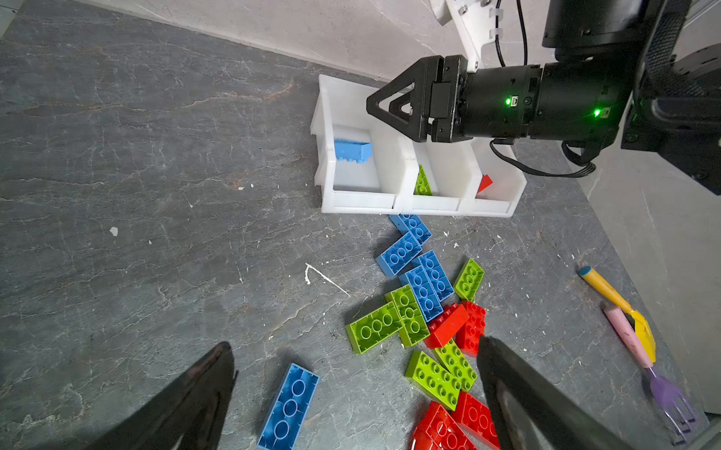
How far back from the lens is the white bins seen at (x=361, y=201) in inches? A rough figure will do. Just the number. 13
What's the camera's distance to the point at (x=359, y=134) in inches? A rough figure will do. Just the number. 18
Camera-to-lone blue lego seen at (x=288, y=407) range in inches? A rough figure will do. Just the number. 10
